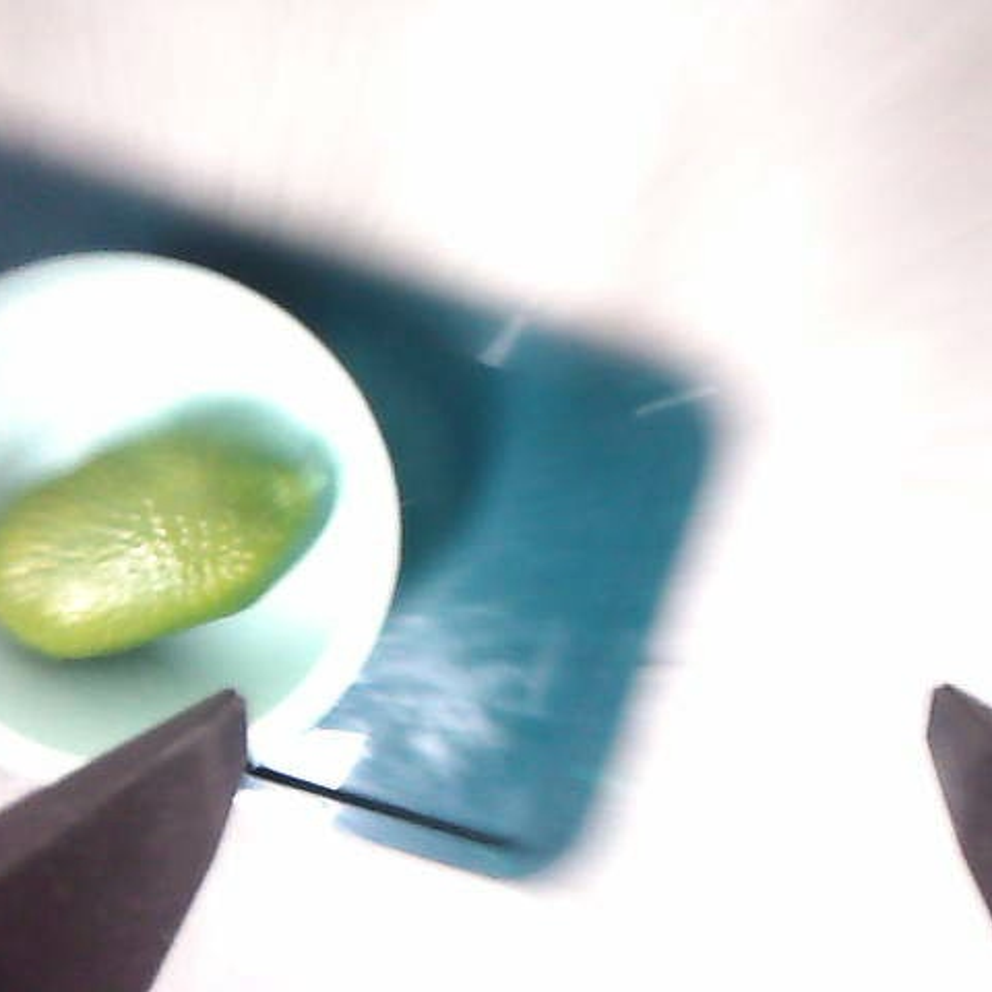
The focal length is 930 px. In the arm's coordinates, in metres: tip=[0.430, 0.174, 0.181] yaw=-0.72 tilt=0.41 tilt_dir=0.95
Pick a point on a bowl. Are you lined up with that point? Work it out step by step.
Bowl: at (346, 435)
Spot straight below the gripper: (606, 613)
Offset right in the picture ~ -0.070 m
Offset up in the picture ~ 0.049 m
Picture right, in the arm's axes = (cos(yaw), sin(yaw)) = (cos(-0.72), sin(-0.72)) = (0.752, -0.659)
Picture up, in the arm's axes = (-sin(yaw), cos(yaw)) = (0.659, 0.752)
Move = offset right * picture right + offset up * picture up = -0.070 * (0.752, -0.659) + 0.049 * (0.659, 0.752) = (-0.020, 0.083) m
Goal = tip + move = (0.430, 0.174) + (-0.020, 0.083) = (0.410, 0.257) m
Distance to move = sqrt((-0.020)**2 + 0.083**2) = 0.085 m
Lined up (within 0.02 m)? 0.085 >= 0.02, so no
